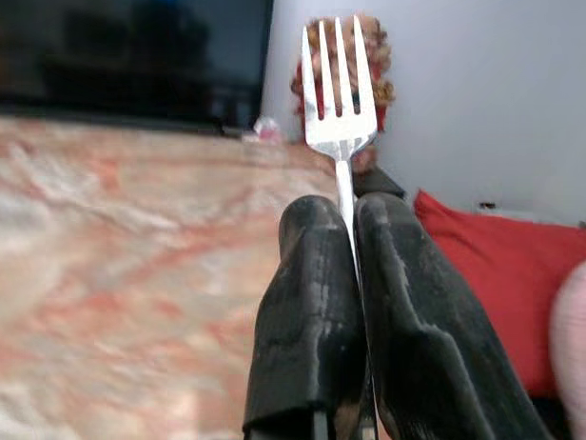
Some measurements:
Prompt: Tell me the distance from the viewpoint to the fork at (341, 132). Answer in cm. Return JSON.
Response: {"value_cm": 11.7}

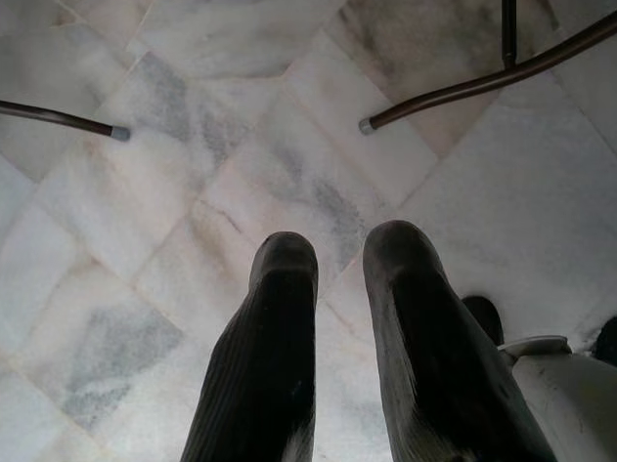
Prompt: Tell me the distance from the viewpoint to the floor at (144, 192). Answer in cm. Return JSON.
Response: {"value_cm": 73.5}

